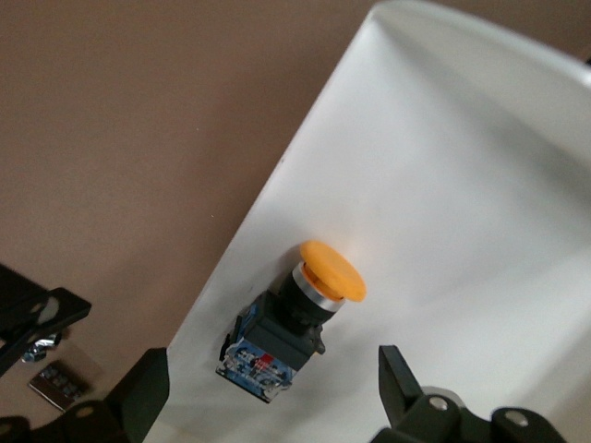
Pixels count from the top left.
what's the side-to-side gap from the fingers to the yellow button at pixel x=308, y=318 Roughly 0.7 inches right.
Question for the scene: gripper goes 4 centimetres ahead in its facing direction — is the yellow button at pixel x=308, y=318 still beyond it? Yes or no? No.
